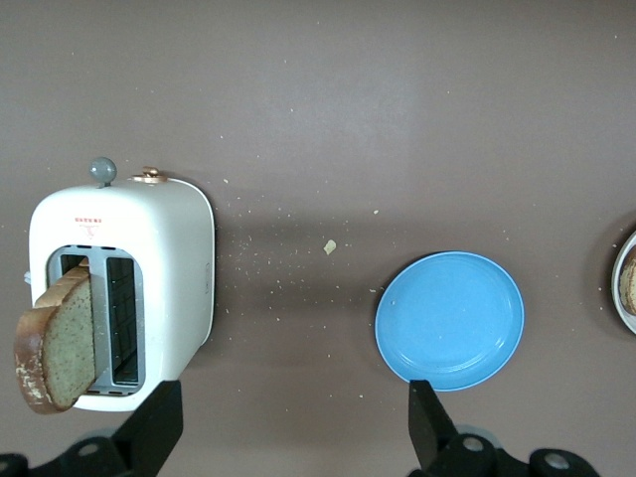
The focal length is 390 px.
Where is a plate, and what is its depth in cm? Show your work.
Position in the image: (449, 318)
Edge pixels: (381, 299), (518, 341)
Apparent size = √((518 - 381)² + (341 - 299)²) = 143 px
Real size ≈ 19.4 cm
Distance from the camera = focal length · real size / apparent size = 390 · 19.4 / 143 = 52.9 cm
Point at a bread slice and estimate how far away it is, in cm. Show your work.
Position in the image: (54, 348)
Edge pixels: (51, 287), (57, 412)
Apparent size = √((57 - 51)² + (412 - 287)²) = 125 px
Real size ≈ 10.2 cm
Distance from the camera = focal length · real size / apparent size = 390 · 10.2 / 125 = 31.8 cm
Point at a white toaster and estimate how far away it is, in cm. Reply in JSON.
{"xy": [142, 229], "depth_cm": 33.9}
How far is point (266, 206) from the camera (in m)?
0.496
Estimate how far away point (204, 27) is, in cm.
45.1
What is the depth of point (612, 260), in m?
0.514
